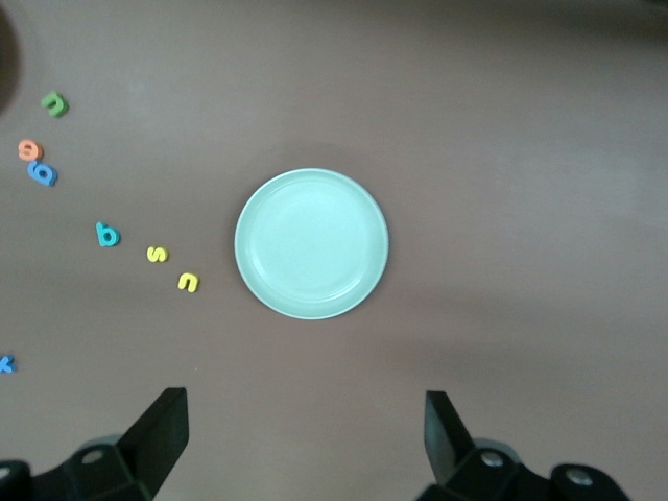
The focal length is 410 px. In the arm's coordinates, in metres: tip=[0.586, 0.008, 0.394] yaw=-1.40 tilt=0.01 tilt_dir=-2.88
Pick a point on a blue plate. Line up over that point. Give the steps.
Blue plate: pixel (311, 240)
Going straight down, the gripper lands at: (325, 259)
Gap right in the picture ~ -0.018 m
Gap up in the picture ~ 0.025 m
Picture right, in the arm's axes = (cos(yaw), sin(yaw)) = (cos(-1.40), sin(-1.40)) = (0.170, -0.985)
Picture up, in the arm's axes = (-sin(yaw), cos(yaw)) = (0.985, 0.170)
Move = gap right * picture right + gap up * picture up = -0.018 * (0.170, -0.985) + 0.025 * (0.985, 0.170) = (0.022, 0.022) m
New position = tip + move = (0.586, 0.008) + (0.022, 0.022) = (0.608, 0.030) m
Distance to move = sqrt(0.022**2 + 0.022**2) = 0.031 m
Already lined up (within 0.02 m)? 0.031 >= 0.02, so no
